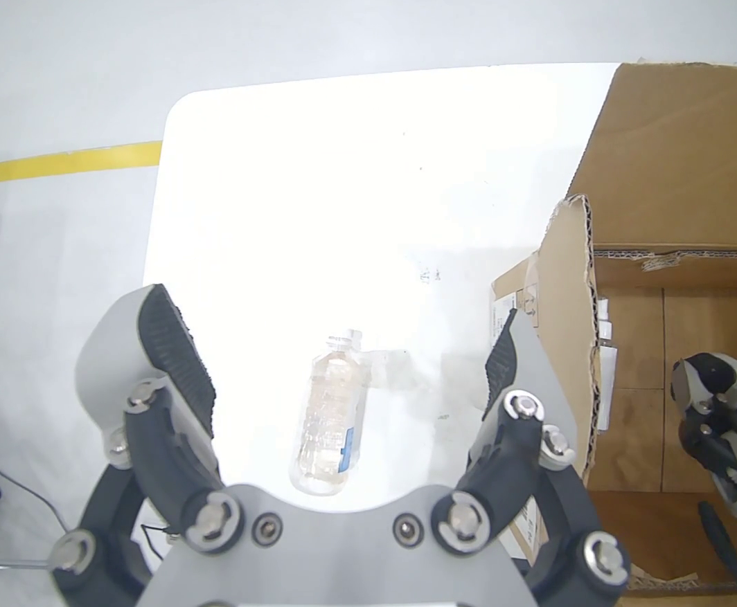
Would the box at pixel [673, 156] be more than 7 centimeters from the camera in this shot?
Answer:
Yep
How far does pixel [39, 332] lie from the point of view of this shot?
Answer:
115 centimeters
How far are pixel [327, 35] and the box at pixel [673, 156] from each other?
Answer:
133 centimeters
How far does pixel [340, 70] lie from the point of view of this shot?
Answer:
110 centimeters
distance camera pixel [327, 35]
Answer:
112 centimeters
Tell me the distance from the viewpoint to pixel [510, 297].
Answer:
31 centimeters
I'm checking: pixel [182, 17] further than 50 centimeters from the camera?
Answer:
Yep
